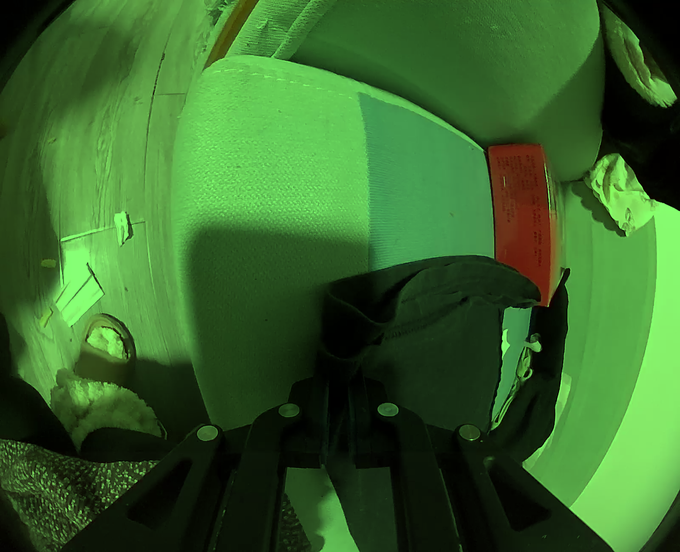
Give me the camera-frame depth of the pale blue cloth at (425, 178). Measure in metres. 0.17
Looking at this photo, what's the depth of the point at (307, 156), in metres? 0.11
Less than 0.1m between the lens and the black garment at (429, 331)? no
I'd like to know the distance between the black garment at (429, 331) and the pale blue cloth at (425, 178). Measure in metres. 0.11
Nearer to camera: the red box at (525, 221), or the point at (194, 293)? point at (194, 293)
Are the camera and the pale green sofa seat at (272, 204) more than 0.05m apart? yes
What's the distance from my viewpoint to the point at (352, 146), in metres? 0.13
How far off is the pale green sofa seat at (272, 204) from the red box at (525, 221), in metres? 0.26
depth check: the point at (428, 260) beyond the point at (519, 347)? no
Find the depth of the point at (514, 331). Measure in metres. 0.34
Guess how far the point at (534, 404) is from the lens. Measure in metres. 0.35
